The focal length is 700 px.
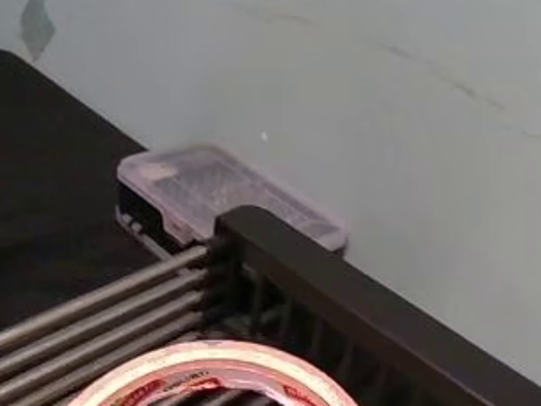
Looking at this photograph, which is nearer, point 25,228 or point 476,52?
point 476,52

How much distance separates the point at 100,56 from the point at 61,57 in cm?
8.4

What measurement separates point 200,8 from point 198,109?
81 mm

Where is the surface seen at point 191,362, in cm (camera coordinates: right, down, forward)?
(-2.1, 4.4, 19.2)

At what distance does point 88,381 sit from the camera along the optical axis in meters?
0.380

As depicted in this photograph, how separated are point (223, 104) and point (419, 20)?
20.2 cm

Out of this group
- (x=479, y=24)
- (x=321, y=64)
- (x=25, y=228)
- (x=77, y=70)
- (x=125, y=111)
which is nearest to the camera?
(x=479, y=24)

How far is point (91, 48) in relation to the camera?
694mm

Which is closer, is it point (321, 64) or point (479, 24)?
point (479, 24)

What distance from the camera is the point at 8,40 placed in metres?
0.830

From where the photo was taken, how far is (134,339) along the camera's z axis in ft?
1.289

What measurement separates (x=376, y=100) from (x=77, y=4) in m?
0.369

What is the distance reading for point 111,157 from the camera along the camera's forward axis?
2.080 feet

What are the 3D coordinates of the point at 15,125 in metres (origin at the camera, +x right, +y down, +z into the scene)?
(-0.226, -0.068, 0.664)

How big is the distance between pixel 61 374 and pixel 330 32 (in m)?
0.261

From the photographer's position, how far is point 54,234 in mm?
524

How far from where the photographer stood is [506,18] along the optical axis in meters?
0.361

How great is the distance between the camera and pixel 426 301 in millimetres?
452

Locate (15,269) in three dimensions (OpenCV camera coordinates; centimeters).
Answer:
(-16.8, 4.5, 48.4)

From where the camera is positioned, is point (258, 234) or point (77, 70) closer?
point (258, 234)

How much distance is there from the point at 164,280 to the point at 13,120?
0.351 metres

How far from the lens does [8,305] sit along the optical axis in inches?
17.82

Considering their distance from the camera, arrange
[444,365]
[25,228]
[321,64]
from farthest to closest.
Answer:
[25,228] → [321,64] → [444,365]
